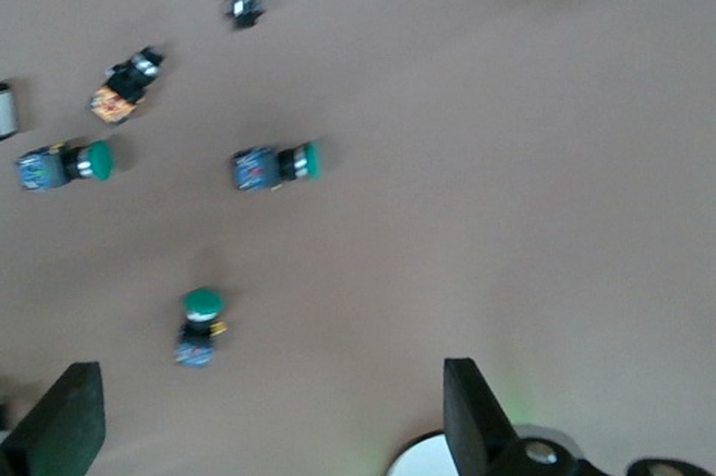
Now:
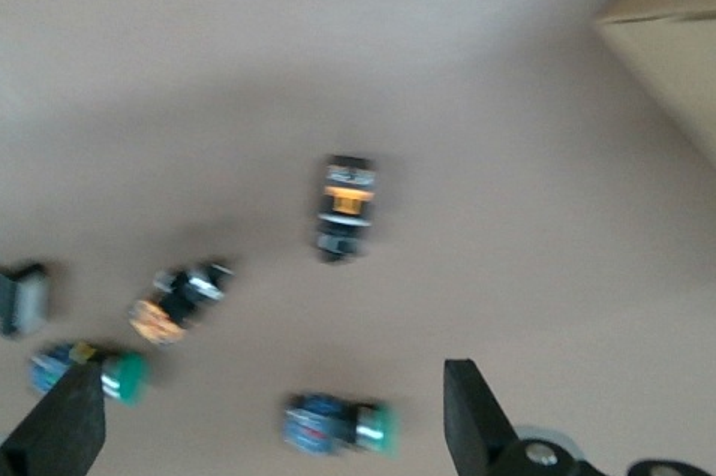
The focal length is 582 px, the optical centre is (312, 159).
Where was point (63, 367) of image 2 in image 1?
[46, 162]
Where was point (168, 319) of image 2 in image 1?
[123, 101]
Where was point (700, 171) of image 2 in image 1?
out of view
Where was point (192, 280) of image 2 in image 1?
[137, 65]
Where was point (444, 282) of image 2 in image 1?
[337, 30]
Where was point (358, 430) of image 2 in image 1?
[289, 165]
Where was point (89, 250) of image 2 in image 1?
[44, 60]
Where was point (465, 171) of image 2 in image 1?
out of view
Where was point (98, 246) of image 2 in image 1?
[50, 55]
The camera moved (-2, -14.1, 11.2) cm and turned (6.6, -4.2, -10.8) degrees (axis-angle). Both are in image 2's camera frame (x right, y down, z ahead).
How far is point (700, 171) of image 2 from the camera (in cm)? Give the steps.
Match in image 1: out of view, so can't triangulate
Estimated depth: about 41.5 cm
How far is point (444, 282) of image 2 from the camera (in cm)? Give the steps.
Match in image 1: (337, 30)
Lens distortion: small
With the camera's turn undone = (337, 30) rotated by (-6.6, 4.2, 10.8) degrees = (396, 109)
Shift in y = 109 - 282 = -173 px
Pixels from centre = 109 - 159 = -50 px
Depth = (focal length * move down - pixels from centre * move ahead) / shift = (582 * (-14.1) - (-50) * 11.2) / (-173) = (-8206.2 - (-560)) / (-173) = -7646.2 / (-173) = 44.2 cm
